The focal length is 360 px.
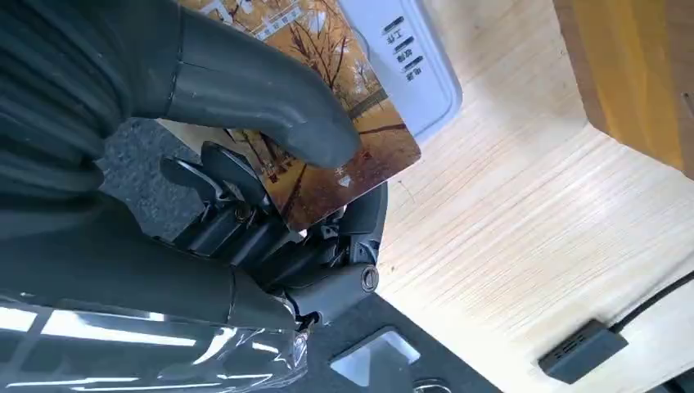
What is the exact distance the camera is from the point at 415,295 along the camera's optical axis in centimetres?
25.7

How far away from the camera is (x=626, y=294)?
32.1 centimetres

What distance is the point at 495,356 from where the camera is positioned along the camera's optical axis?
334mm

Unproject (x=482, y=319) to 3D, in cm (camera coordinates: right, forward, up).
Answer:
(11.3, 29.5, -10.1)

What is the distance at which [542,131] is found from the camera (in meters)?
0.197

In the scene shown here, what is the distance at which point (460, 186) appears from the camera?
20.7 cm

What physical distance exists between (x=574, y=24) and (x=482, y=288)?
184 mm

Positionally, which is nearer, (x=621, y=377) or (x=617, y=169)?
(x=617, y=169)

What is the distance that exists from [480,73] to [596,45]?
0.158 feet

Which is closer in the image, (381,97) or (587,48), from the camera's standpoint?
(381,97)

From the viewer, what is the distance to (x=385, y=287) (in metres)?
0.245

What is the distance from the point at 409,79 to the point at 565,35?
0.262ft

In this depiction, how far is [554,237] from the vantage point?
0.831 feet

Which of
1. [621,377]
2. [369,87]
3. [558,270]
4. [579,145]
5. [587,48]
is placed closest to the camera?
[369,87]

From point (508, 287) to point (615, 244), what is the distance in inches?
3.55

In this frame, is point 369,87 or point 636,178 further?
point 636,178

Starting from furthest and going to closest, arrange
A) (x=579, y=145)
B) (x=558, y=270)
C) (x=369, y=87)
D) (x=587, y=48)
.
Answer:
1. (x=558, y=270)
2. (x=579, y=145)
3. (x=587, y=48)
4. (x=369, y=87)

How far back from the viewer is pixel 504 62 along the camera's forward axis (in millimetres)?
170

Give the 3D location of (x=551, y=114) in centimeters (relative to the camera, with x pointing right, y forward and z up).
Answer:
(11.1, 19.2, 4.6)

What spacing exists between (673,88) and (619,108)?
1.42 inches

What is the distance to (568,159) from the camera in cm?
21.3

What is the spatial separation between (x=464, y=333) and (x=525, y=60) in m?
0.224

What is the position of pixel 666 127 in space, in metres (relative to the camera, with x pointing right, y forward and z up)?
(0.132, 0.145, 0.030)
